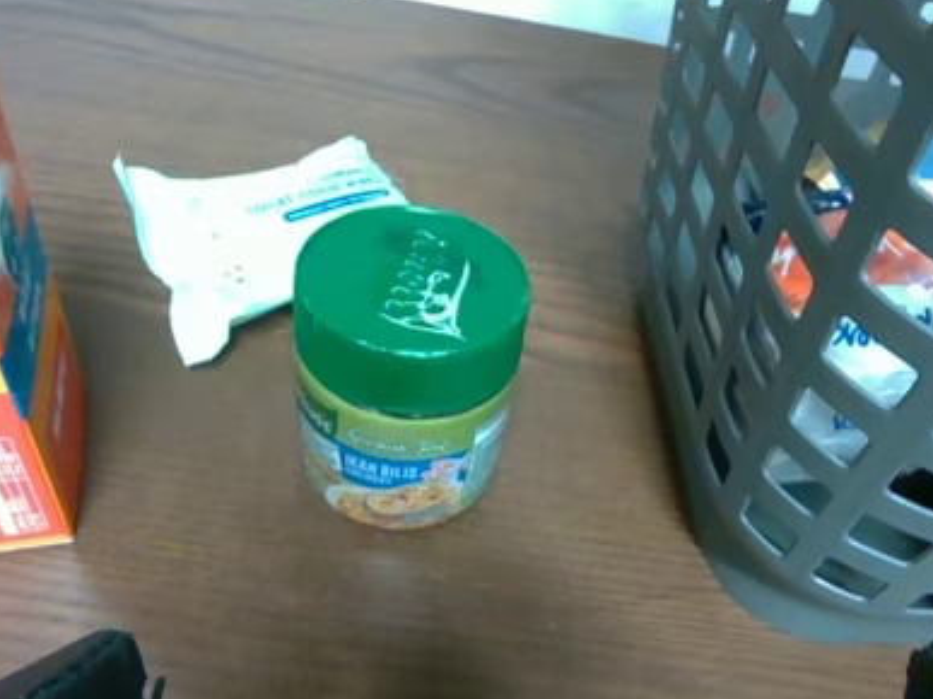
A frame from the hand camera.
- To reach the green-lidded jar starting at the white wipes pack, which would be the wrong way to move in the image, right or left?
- left
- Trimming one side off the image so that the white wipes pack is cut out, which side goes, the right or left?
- left
